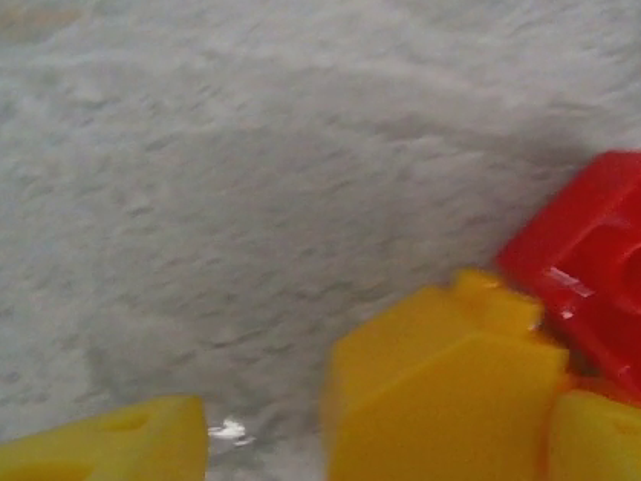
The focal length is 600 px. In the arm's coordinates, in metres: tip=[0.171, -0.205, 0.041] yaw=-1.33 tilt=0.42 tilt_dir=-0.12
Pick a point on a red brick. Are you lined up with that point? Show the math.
Red brick: pixel (632, 271)
Where the gripper would land: (376, 429)
Offset right in the image ~ 0.046 m
Offset up in the image ~ 0.022 m
Image right, in the arm's axes = (cos(yaw), sin(yaw)) = (cos(-1.33), sin(-1.33)) = (0.238, -0.971)
Image up, in the arm's axes = (-sin(yaw), cos(yaw)) = (0.971, 0.238)
Move = offset right * image right + offset up * image up = 0.046 * (0.238, -0.971) + 0.022 * (0.971, 0.238) = (0.032, -0.039) m
New position = tip + move = (0.171, -0.205) + (0.032, -0.039) = (0.203, -0.244) m
Length of the move = sqrt(0.032**2 + (-0.039)**2) = 0.050 m
Lined up (within 0.02 m)? 0.050 >= 0.02, so no
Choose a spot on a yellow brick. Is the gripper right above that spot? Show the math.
Yellow brick: pixel (445, 403)
Where the gripper would land: (376, 429)
Offset right in the image ~ 0.010 m
Offset up in the image ~ 0.004 m
Image right, in the arm's axes = (cos(yaw), sin(yaw)) = (cos(-1.33), sin(-1.33)) = (0.238, -0.971)
Image up, in the arm's axes = (-sin(yaw), cos(yaw)) = (0.971, 0.238)
Move = offset right * image right + offset up * image up = 0.010 * (0.238, -0.971) + 0.004 * (0.971, 0.238) = (0.006, -0.009) m
New position = tip + move = (0.171, -0.205) + (0.006, -0.009) = (0.177, -0.214) m
Length of the move = sqrt(0.006**2 + (-0.009)**2) = 0.011 m
Lined up (within 0.02 m)? 0.011 < 0.02, so yes
